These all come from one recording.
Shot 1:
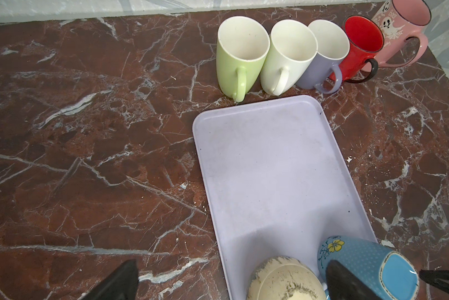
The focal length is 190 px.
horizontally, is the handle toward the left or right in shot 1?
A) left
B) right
B)
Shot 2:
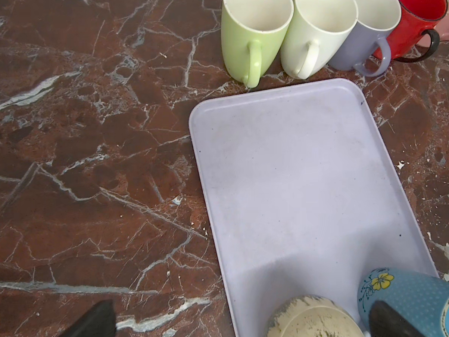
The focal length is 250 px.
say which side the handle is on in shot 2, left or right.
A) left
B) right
B)
